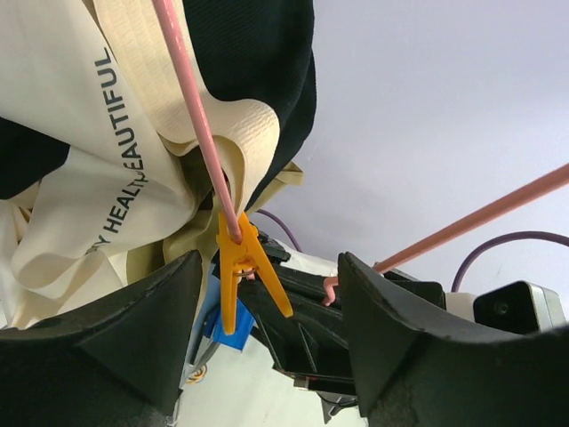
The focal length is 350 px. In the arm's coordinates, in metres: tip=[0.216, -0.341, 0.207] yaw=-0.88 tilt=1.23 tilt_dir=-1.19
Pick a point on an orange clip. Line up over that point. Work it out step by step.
Orange clip: pixel (244, 257)
Spot straight below the gripper: (228, 242)
Error right in the image ≈ -0.005 m (as if seen from straight overhead; perspective puts the point's pixel right of the landing spot)
Error up in the image ≈ 0.004 m
Image right, in the arm's axes = (cos(yaw), sin(yaw)) = (cos(-0.88), sin(-0.88)) = (0.637, -0.771)
Image up, in the arm's axes = (-sin(yaw), cos(yaw)) = (0.771, 0.637)
Move = error right × image right + error up × image up = -0.005 × (0.637, -0.771) + 0.004 × (0.771, 0.637) = (0.000, 0.006) m
New position = tip + move = (0.216, -0.341) + (0.000, 0.006) = (0.216, -0.335) m
Length of the move = √(0.000² + 0.006²) = 0.006 m
Already lined up (within 0.02 m)? 0.006 < 0.02, so yes
